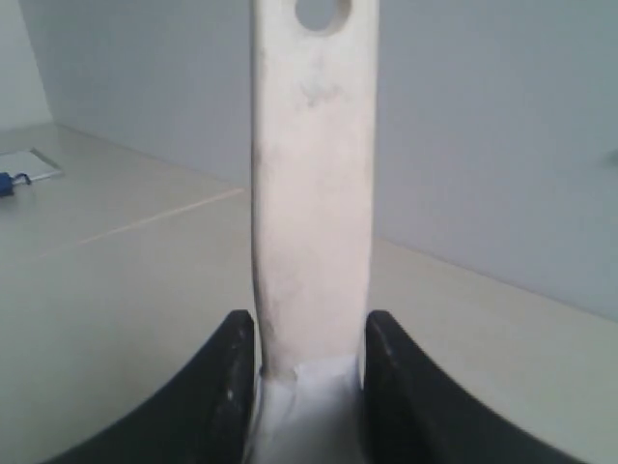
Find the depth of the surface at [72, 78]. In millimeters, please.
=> Approx. 1200 millimeters.
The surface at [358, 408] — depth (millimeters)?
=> Approx. 75 millimeters.
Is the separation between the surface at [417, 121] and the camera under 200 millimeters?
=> Nope.
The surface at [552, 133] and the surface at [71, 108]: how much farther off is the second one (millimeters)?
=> Approx. 957 millimeters.
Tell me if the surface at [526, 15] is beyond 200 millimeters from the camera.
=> Yep.
